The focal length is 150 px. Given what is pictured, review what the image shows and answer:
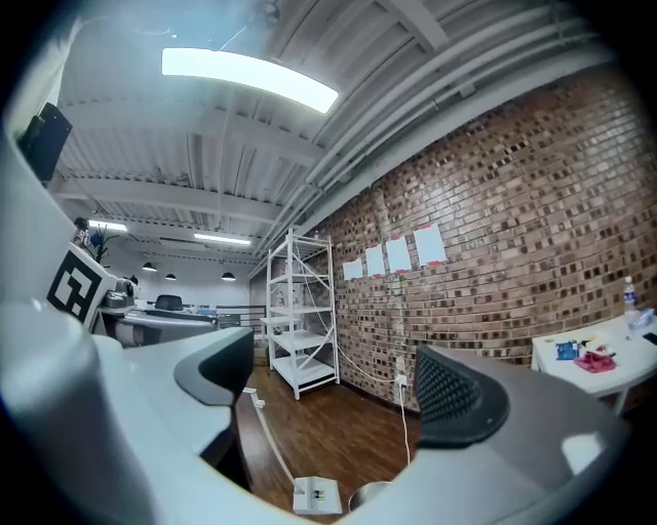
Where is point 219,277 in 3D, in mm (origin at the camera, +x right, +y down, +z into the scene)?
(-3997, 717, 4922)

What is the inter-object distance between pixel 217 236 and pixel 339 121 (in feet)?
9.815

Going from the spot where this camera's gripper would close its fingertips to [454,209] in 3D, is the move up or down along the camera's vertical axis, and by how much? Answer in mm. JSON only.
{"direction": "up", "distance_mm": 407}

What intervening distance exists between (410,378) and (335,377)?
1018 millimetres

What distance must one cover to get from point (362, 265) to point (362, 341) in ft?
2.720

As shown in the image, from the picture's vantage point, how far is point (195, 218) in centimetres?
297.5

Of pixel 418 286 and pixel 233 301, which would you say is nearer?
pixel 418 286

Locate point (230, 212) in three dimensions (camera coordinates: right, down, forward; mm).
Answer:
(-1737, -790, 2403)

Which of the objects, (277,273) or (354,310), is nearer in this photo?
(354,310)

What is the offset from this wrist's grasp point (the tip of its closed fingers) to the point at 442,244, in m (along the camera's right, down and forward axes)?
(0.848, -0.150, 0.893)

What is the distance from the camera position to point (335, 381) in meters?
1.700

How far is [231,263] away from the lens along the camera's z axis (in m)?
5.267

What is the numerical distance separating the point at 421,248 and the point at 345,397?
1.739m

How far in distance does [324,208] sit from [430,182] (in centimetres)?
162.6

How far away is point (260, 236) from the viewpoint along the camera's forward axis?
14.165 feet

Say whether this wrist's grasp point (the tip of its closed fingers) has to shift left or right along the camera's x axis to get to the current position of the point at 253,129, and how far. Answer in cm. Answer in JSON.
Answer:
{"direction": "left", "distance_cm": 78.2}

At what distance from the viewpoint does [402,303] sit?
122.0 cm

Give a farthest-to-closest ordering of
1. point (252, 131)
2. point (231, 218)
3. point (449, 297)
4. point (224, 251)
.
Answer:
point (224, 251), point (231, 218), point (252, 131), point (449, 297)

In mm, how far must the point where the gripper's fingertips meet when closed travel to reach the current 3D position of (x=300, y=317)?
2880

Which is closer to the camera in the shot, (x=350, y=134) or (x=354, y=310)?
(x=350, y=134)

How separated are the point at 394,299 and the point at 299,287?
1.977 meters

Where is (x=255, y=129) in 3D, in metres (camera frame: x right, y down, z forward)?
(-0.771, -1.331, 1.249)

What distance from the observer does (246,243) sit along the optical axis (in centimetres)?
320.3

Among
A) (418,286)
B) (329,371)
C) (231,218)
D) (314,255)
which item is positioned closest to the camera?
(418,286)

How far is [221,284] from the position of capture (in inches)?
193.79

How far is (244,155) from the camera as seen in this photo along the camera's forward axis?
5.666 feet

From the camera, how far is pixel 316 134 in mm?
1567
